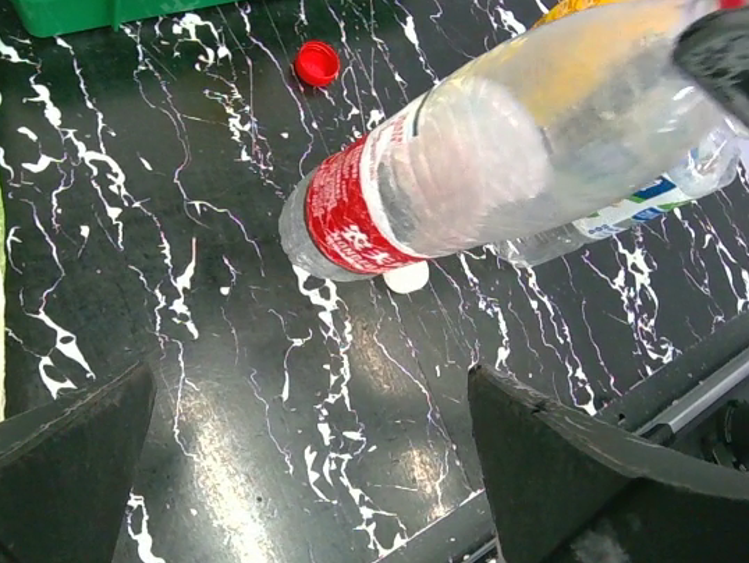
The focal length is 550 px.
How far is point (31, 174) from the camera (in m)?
0.317
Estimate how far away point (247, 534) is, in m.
0.318
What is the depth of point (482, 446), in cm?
13.4
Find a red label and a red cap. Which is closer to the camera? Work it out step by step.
Red label: pixel (344, 232), depth ≈ 23.7 cm
Red cap: pixel (316, 64), depth ≈ 41.1 cm
Depths: 23.7 < 41.1
Closer: red label
